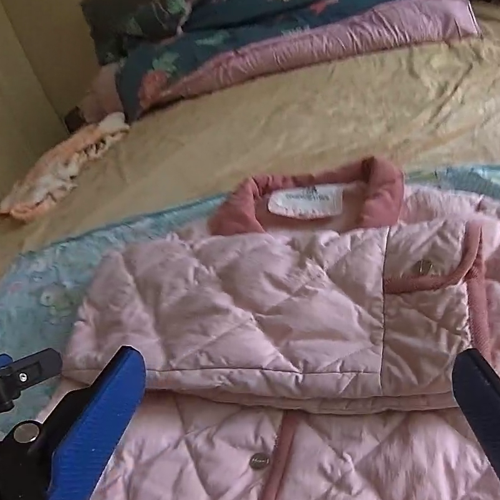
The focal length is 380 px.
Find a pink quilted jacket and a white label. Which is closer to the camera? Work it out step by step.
Pink quilted jacket: pixel (300, 485), depth: about 22.2 cm
White label: pixel (313, 201), depth: about 45.5 cm
Depths: 22.2 < 45.5
Closer to the camera: pink quilted jacket
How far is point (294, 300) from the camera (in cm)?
29.7
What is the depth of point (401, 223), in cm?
39.4
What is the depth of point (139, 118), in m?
1.195
